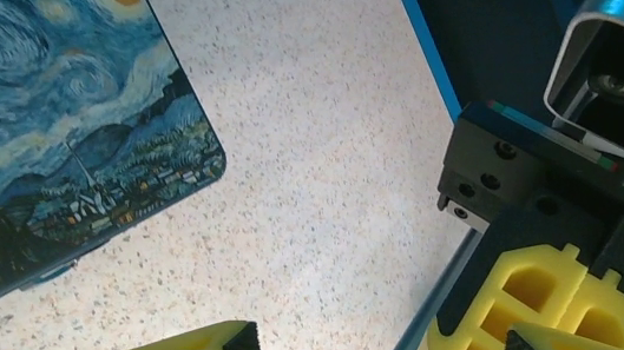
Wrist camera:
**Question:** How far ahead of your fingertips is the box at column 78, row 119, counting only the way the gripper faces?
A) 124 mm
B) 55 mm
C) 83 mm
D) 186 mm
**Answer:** A) 124 mm

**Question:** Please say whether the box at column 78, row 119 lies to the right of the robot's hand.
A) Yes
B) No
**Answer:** B) No

